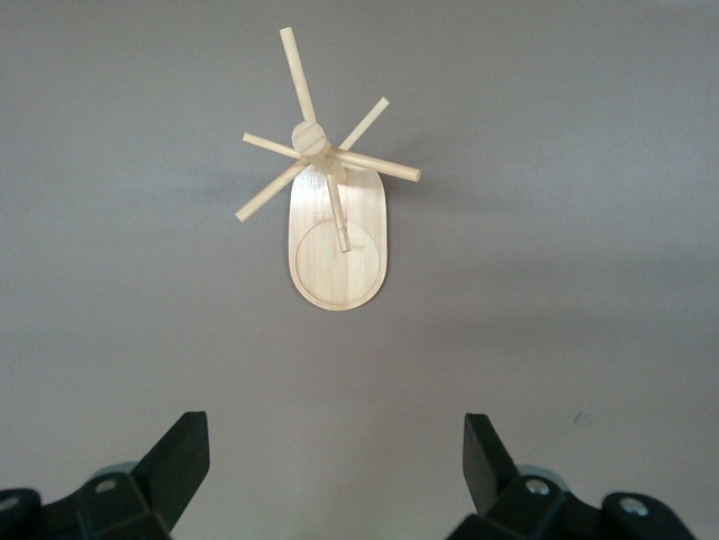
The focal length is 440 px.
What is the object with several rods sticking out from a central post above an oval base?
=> A wooden mug rack
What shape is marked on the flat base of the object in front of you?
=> A circle
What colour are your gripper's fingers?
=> Black
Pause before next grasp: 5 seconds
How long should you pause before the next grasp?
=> 5 seconds
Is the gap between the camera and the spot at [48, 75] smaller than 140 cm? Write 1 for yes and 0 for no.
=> 1
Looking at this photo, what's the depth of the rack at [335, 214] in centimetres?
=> 44.0 cm
